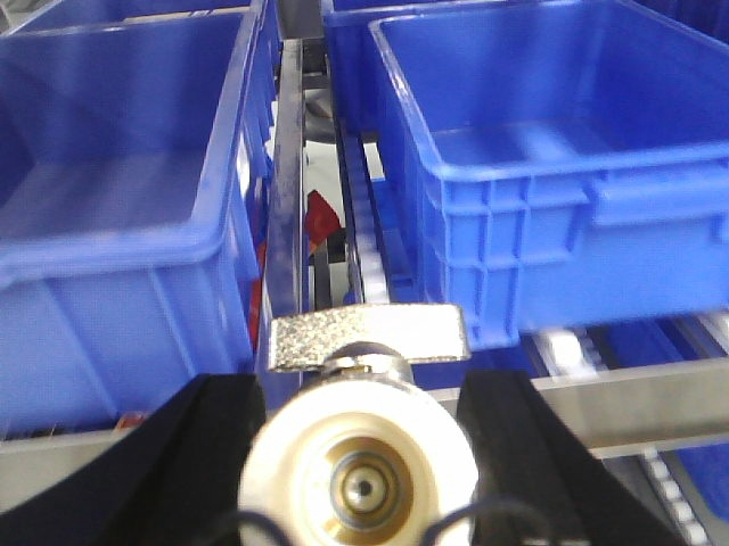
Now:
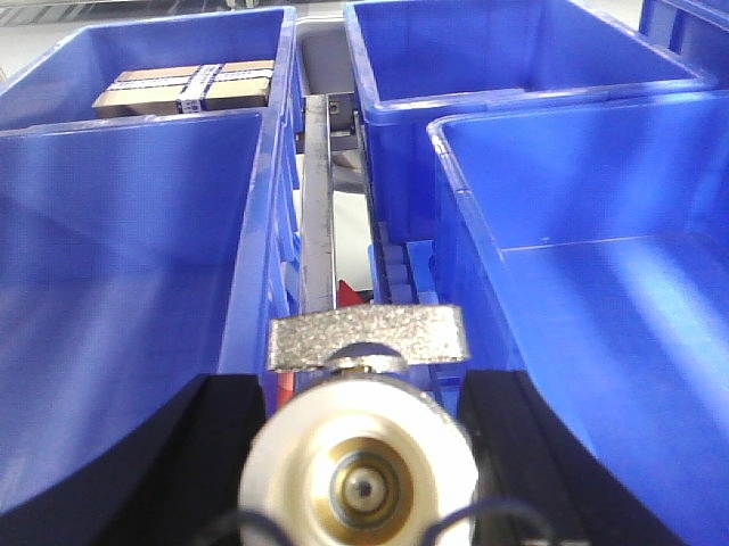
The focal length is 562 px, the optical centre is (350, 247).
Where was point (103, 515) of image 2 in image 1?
on the gripper
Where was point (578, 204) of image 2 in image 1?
[489, 93]
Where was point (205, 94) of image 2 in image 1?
hidden
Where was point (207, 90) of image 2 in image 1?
hidden
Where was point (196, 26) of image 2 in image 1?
out of view
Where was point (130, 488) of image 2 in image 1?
on the gripper
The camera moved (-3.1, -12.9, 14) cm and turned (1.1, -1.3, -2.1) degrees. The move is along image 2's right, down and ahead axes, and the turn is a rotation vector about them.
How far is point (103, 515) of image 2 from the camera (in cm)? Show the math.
In image 1: it moves with the camera, so can't triangulate
Depth ≈ 6.8 cm
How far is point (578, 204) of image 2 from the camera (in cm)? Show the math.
In image 1: (489, 93)
Lens distortion: small
With the camera's turn undone = (489, 93) rotated by (-1.1, 1.3, 2.1) degrees = (507, 109)
Disparity in y = 109 - 204 = -95 px
Pixels from centre = 109 - 247 = -138 px
Depth = (focal length · move down - pixels from centre · move ahead) / disparity = (562 · (-12.9) - (-138) · 14) / (-95) = (-7249.8 - (-1932)) / (-95) = -5317.8 / (-95) = 56.0 cm
